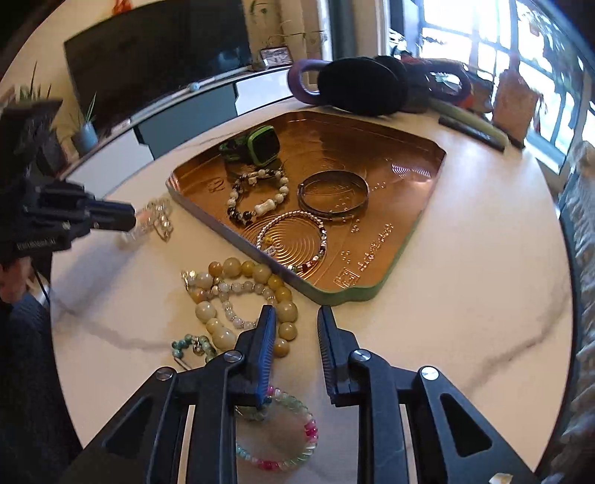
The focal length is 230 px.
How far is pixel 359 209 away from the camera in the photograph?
0.582 ft

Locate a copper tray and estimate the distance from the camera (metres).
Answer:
[405, 194], 0.191 metres

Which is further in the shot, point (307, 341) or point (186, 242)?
point (186, 242)

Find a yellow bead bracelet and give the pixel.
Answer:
(238, 298)

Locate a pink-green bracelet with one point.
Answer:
(283, 439)

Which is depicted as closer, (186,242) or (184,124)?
(186,242)

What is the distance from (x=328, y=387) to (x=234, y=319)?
0.079 meters

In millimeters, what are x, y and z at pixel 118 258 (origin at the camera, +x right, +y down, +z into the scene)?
(-176, 5, 177)

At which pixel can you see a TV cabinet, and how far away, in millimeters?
(179, 112), 878 millimeters

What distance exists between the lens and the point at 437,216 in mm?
172

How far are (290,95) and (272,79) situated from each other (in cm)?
22.0

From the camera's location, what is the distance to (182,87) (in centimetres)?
90.8

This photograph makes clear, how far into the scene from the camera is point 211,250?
17.0 cm

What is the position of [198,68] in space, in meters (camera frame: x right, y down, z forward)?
(-0.558, -1.056, 0.896)

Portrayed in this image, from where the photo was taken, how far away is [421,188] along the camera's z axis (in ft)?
0.639

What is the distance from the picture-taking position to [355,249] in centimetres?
15.6

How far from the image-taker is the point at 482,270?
13.4cm

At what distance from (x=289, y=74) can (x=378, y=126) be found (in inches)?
8.47

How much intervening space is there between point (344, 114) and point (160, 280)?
0.381 m

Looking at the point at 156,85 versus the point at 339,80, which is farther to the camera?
the point at 156,85

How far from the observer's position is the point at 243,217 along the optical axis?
0.179 meters
